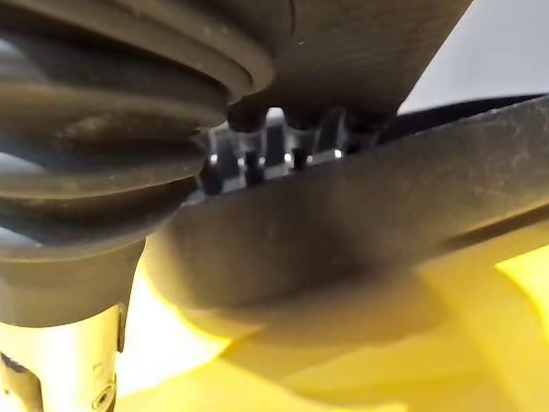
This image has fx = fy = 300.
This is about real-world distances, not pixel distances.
[INFO] the point at column 221, row 142 ↔ the point at column 249, row 279 distance: 0.062 m.
[INFO] the point at column 535, row 185 ↔ the point at column 94, row 406 distance: 0.165 m.
[INFO] the point at column 533, row 158 ↔ the point at column 425, row 156 distance: 0.042 m.
[INFO] viewer distance to the point at column 255, row 151: 0.136 m.
[INFO] the point at column 249, row 279 vs the point at column 94, row 406 farther: The point at column 249, row 279.
[INFO] the point at column 221, row 142 distance from viewpoint: 0.134 m.
[INFO] depth reading for the point at column 533, row 158: 0.117 m.
[INFO] range to the point at column 535, row 185: 0.120 m.
